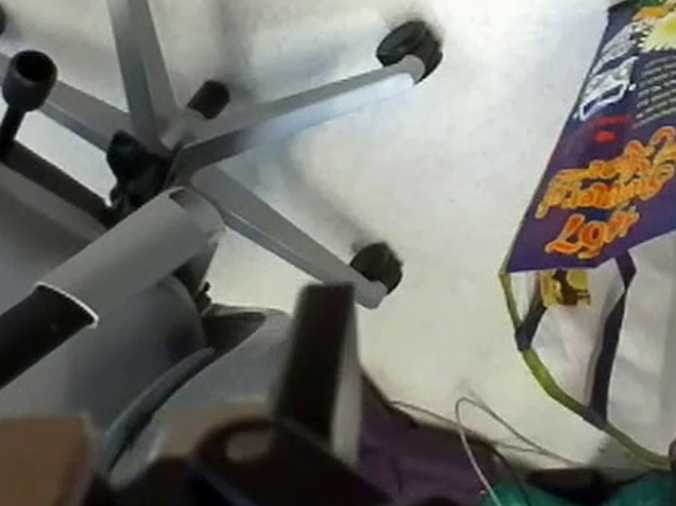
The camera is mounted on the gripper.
Roughly how far is the spot at <181, 61> from the spot at <87, 209> in the actual scene (centimeters)?

Around 34 cm.

Roughly how far is the spot at <539, 48> from the spot at <638, 283> in the actual scene (centimeters)?

Around 31 cm.

Roughly how far is the spot at <250, 329> from the spot at <449, 157> in the actual scene (centimeters)?

Around 40 cm.

Is the spot at <181, 61> at a shallower depth than the spot at <32, 452>?

No.

For this image, determine the depth of the spot at <87, 209>. Use centimeters.

Around 130 cm.

farther from camera: the spot at <638, 283> or the spot at <449, 157>?

The spot at <449, 157>.

